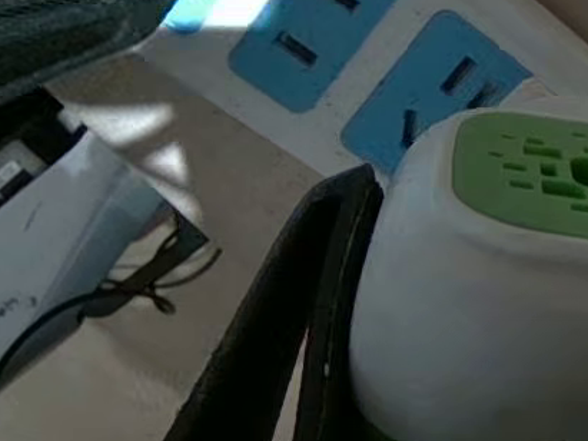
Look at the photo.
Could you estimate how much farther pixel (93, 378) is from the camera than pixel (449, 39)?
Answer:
107.4 cm
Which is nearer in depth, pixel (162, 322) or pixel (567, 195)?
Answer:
pixel (567, 195)
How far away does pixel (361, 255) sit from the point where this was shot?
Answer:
10.7 cm
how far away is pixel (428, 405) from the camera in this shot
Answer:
8.3 cm
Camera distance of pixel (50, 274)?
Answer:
84.1 cm
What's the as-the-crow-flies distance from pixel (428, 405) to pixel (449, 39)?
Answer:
10.9 cm
